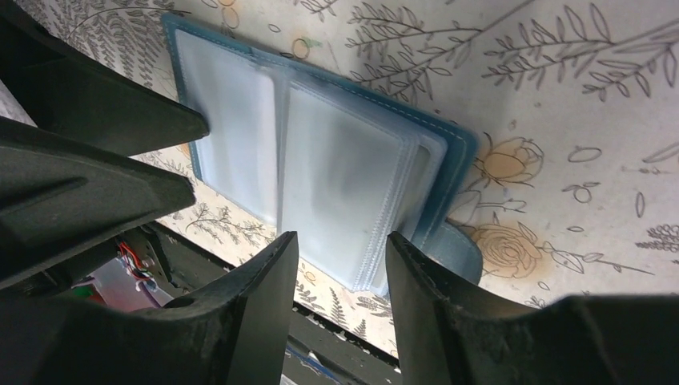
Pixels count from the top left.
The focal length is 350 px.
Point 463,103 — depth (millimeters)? 116
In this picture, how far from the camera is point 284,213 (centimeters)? 18.4
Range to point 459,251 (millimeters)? 145
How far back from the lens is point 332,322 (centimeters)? 24.2
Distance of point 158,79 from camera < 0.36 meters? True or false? True
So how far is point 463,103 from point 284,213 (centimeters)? 10.7
